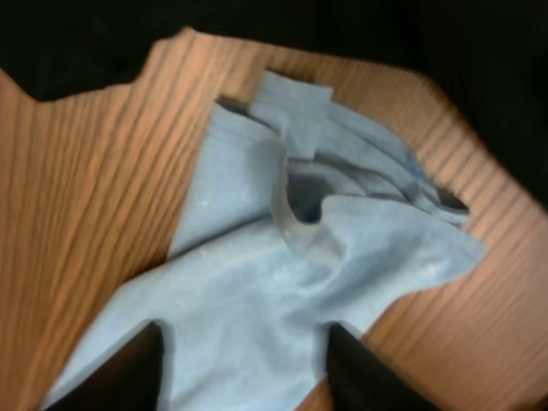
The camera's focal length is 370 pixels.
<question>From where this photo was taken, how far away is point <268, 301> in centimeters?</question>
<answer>24</answer>
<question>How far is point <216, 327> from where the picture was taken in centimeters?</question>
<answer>25</answer>
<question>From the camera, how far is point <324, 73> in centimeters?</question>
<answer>19</answer>
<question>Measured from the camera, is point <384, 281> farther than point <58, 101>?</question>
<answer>Yes.</answer>
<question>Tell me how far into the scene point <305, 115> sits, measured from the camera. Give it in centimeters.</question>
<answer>19</answer>
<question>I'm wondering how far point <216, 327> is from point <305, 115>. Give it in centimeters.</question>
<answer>15</answer>
